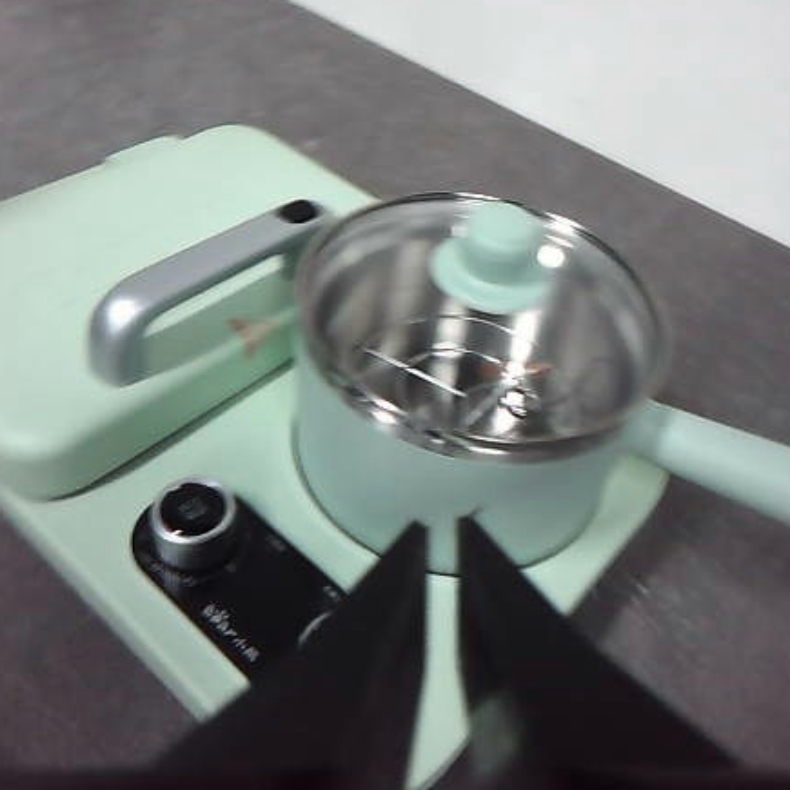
**Question:** Robot self-check: advance 0.4m in gripper direction; still short of the pot at (391, 465)? True or false?
**Answer:** false

**Question:** Is the gripper to the left of the pot at (391, 465) in the image? True or false?
**Answer:** false

